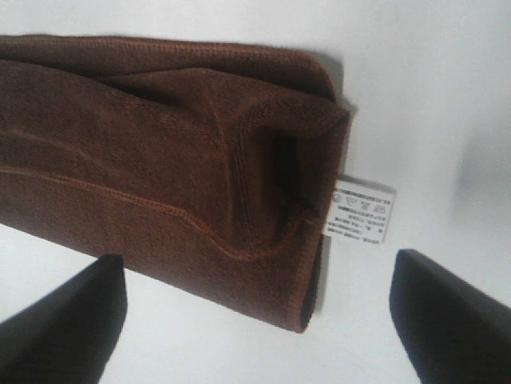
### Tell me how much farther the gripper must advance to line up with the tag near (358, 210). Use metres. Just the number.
0.057

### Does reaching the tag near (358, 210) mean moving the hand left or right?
right

